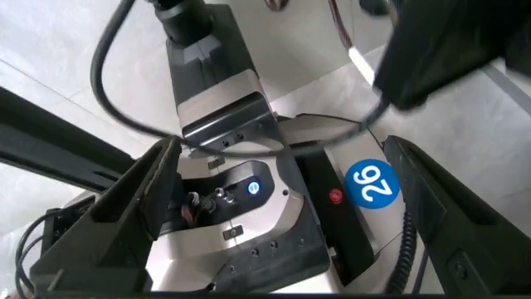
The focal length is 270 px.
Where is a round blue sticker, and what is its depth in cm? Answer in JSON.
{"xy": [371, 179], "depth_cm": 51.9}
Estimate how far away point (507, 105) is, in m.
0.683
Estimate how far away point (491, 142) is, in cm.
67.6
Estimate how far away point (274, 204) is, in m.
0.357
